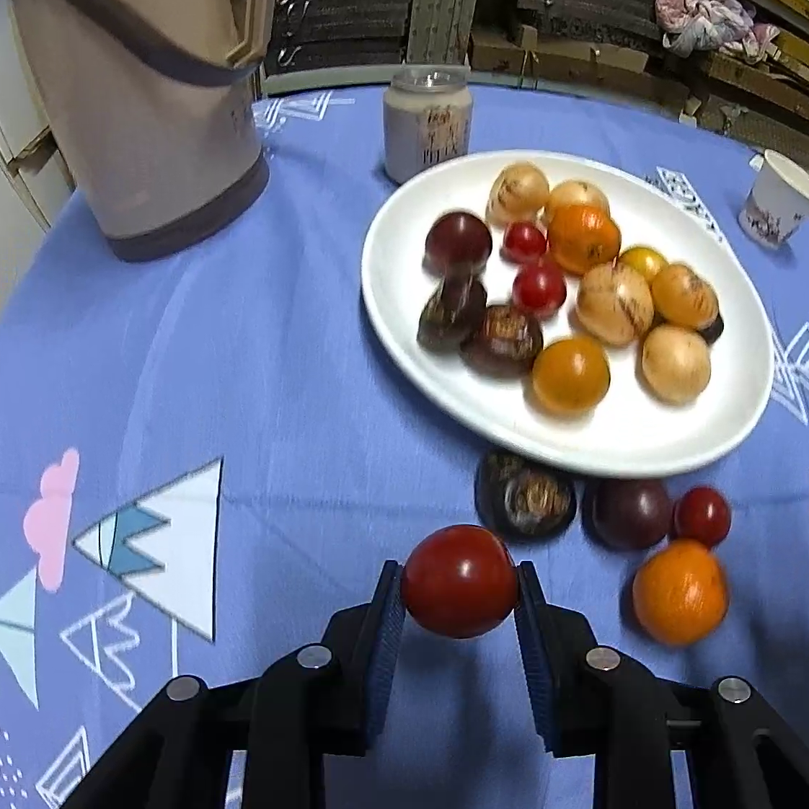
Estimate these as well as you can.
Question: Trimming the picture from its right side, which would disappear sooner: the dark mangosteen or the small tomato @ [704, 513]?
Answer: the small tomato

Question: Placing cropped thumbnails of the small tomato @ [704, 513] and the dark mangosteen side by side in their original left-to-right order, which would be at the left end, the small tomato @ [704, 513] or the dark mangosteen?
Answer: the dark mangosteen

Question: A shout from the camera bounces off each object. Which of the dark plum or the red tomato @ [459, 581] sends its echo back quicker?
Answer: the red tomato

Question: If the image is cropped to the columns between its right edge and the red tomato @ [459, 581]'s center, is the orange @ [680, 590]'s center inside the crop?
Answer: yes

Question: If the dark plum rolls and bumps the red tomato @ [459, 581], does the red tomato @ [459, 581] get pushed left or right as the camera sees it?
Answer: left

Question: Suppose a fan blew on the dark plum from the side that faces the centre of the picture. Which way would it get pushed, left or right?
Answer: right

